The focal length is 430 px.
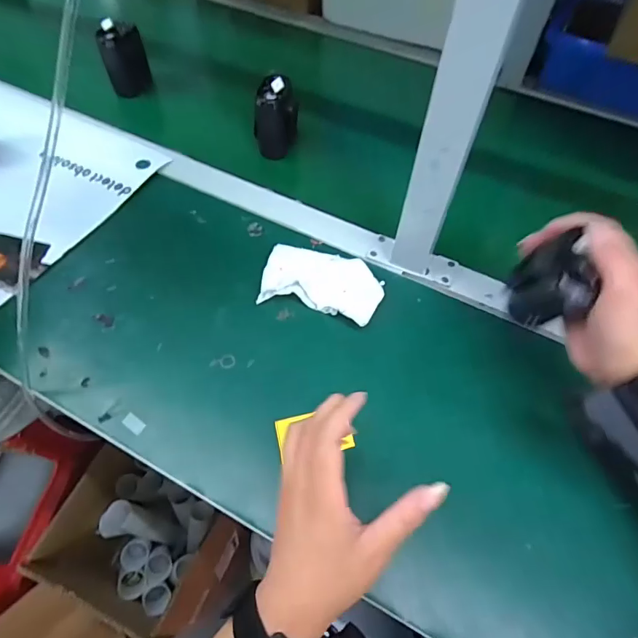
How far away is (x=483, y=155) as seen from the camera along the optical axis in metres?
0.669

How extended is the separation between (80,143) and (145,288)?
0.873 ft

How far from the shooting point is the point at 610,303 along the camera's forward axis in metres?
0.315

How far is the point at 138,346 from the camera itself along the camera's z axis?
1.403ft

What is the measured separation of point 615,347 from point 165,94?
0.765 meters

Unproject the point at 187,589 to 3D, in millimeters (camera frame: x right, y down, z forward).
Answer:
(-197, 406, 648)

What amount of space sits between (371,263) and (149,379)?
0.263 m

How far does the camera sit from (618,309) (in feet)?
1.024

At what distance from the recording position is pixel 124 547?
0.854 metres

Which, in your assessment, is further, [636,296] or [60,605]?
[60,605]

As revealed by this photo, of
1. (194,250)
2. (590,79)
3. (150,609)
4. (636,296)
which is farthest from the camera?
(150,609)

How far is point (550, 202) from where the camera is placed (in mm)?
597

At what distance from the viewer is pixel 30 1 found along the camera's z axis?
43.73 inches

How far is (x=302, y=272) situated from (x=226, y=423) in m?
0.175

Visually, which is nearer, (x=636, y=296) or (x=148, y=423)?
(x=636, y=296)

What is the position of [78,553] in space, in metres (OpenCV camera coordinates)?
(-0.433, 0.423, 0.778)

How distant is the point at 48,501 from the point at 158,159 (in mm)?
724

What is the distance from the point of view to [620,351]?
32.0 cm

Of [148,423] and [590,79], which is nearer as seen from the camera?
[148,423]

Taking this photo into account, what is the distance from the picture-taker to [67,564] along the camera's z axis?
0.756 metres

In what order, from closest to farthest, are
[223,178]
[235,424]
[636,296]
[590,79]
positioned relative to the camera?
[636,296], [235,424], [223,178], [590,79]

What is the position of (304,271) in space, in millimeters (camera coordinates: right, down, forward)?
(-16, -51, 465)

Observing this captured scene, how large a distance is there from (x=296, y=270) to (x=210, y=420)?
0.588 ft
